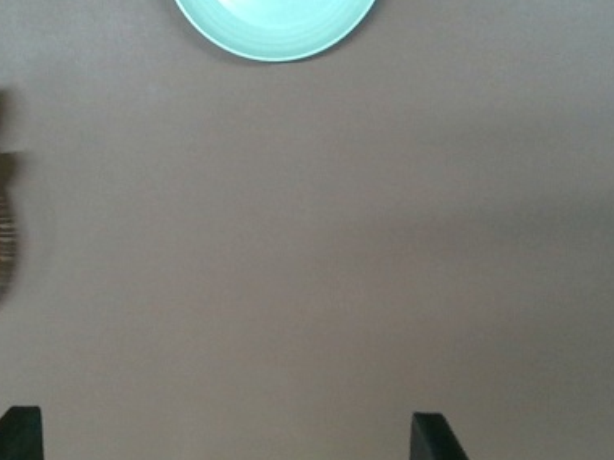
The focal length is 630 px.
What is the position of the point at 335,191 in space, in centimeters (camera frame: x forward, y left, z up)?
(61.3, -2.7, 3.8)

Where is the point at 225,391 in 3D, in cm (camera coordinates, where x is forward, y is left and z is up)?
(66.5, 8.7, -17.1)

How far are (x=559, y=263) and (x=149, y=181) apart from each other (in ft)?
1.37

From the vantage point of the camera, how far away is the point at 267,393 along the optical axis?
2.190 feet

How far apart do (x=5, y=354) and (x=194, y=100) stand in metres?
0.34

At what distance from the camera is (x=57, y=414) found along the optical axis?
66.4 centimetres

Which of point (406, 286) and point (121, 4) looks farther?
point (406, 286)

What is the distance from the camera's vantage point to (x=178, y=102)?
0.58m

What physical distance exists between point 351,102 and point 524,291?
26.2 centimetres

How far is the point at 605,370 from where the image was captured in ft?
2.23

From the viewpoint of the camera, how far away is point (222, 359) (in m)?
0.66

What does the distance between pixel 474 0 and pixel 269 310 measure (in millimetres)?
356

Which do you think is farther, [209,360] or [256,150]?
[209,360]

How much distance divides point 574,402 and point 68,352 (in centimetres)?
53.8

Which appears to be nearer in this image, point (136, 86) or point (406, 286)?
point (136, 86)

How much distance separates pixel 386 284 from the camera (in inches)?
25.25

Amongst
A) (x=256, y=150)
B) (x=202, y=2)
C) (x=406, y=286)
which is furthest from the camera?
(x=406, y=286)

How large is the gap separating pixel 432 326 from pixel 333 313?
0.337 ft

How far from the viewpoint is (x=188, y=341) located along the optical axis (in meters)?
0.65

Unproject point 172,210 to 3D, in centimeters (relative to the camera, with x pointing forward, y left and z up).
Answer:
(61.0, 13.3, 1.9)

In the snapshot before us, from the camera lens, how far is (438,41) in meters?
0.58

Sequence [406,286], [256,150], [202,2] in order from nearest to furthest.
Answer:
1. [202,2]
2. [256,150]
3. [406,286]

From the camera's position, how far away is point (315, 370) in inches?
26.11
